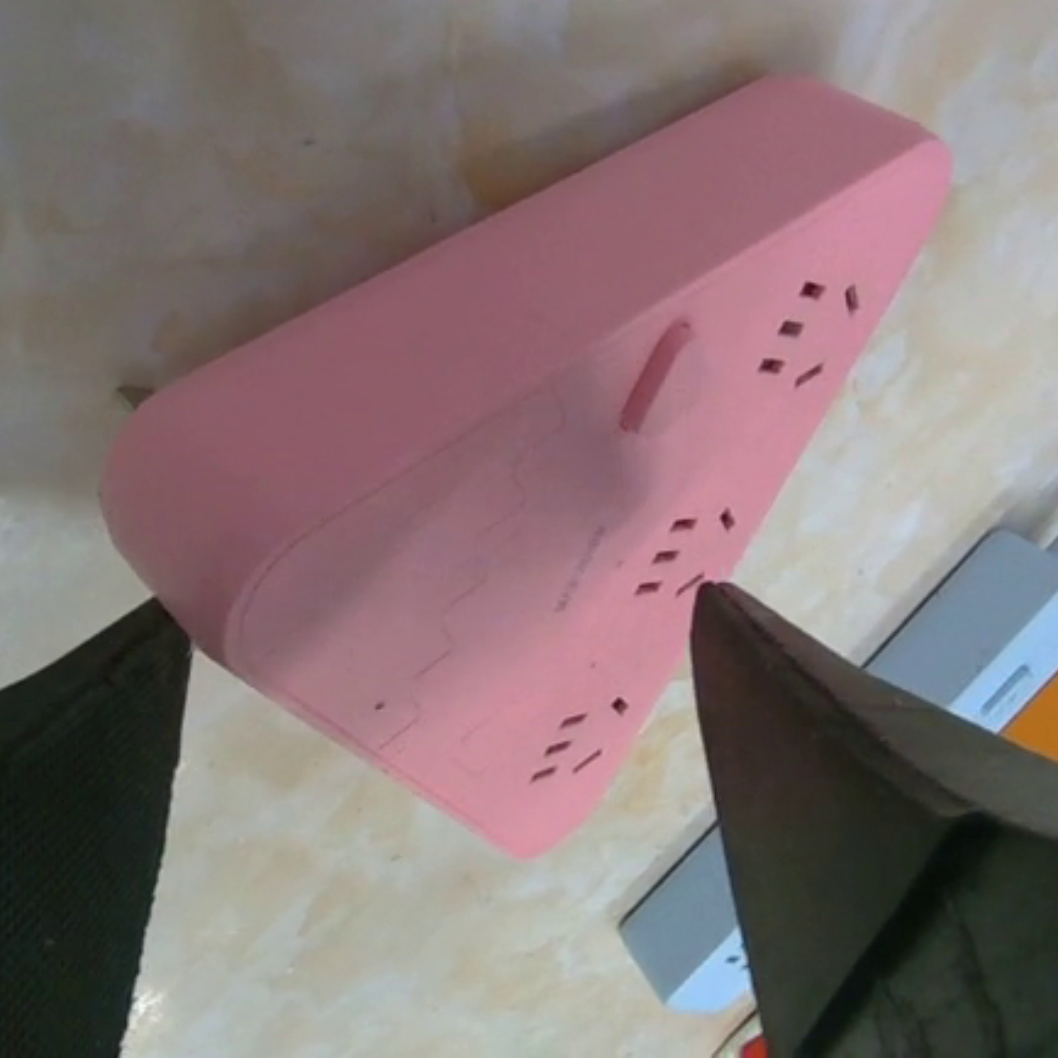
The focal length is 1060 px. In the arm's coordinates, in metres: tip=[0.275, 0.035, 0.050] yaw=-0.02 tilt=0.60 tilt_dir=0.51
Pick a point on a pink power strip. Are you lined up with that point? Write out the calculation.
Pink power strip: at (435, 498)
Where the gripper would land if lowered straight down: (448, 610)
Gap right in the image ≈ -0.007 m
Gap up in the image ≈ 0.027 m
Image right, in the arm's axes = (cos(yaw), sin(yaw)) = (cos(-0.02), sin(-0.02)) = (1.000, -0.020)
Image up, in the arm's axes = (-sin(yaw), cos(yaw)) = (0.020, 1.000)
Move = gap right * image right + gap up * image up = -0.007 * (1.000, -0.020) + 0.027 * (0.020, 1.000) = (-0.006, 0.027) m
Goal = tip + move = (0.275, 0.035) + (-0.006, 0.027) = (0.269, 0.062) m
Length of the move = sqrt((-0.006)^2 + 0.027^2) = 0.028 m
Lined up (within 0.02 m)? 0.028 >= 0.02, so no
